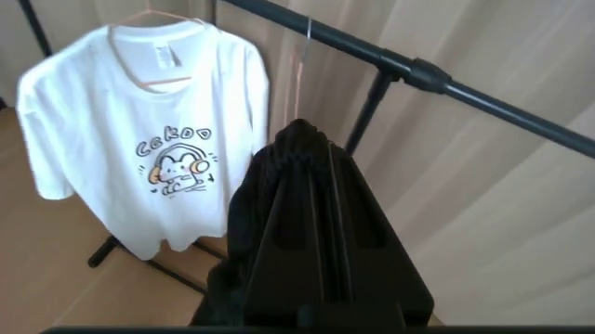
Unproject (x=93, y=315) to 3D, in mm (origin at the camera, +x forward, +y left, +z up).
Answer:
(1136, 769, -558)

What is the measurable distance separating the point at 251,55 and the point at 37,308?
1.25m

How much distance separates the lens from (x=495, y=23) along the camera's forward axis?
0.52 m

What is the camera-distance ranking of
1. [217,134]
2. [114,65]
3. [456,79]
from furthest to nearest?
[217,134], [456,79], [114,65]

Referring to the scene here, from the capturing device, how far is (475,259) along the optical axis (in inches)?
37.27

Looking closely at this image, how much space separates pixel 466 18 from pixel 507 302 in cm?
98.3

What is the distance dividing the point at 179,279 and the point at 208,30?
108.0 centimetres

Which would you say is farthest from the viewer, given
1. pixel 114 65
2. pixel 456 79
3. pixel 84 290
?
pixel 84 290

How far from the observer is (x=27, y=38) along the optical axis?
1.17 m

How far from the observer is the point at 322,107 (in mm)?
800

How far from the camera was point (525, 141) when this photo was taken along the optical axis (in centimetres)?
61.8

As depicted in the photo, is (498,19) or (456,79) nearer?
(498,19)

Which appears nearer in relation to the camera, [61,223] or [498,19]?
[498,19]

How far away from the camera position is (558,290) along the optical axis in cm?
89.0

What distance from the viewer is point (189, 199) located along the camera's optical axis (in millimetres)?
886

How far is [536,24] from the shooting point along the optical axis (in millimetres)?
472

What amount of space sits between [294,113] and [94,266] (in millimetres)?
1083

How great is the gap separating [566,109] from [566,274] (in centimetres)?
55.4

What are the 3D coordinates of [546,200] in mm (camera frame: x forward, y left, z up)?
(697, -579, -74)

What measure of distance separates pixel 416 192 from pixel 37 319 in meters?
1.39

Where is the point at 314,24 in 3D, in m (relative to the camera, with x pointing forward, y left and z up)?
(0.370, -0.022, 0.177)

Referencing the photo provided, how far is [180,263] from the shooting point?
132.6 centimetres

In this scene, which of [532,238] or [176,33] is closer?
[176,33]
